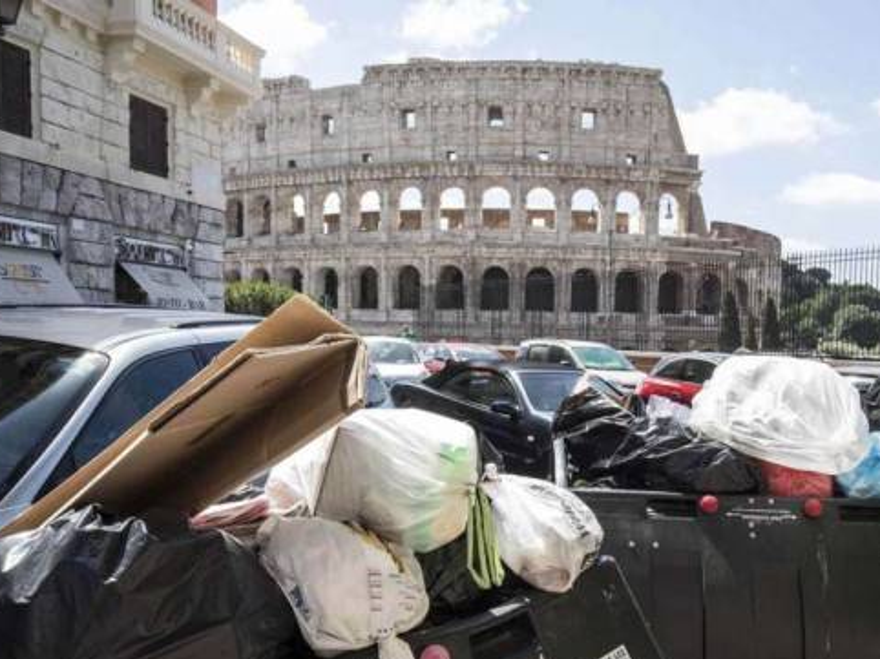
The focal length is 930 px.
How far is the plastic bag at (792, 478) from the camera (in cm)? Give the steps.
Endpoints: (761, 476), (834, 491)
Real span ~ 27.1 cm
Span in pixels = sqrt((834 - 761)**2 + (491 - 476)**2) = 75 px
Depth = focal length * real span / span in pixels = 930 * 27.1 / 75 = 336.0 cm
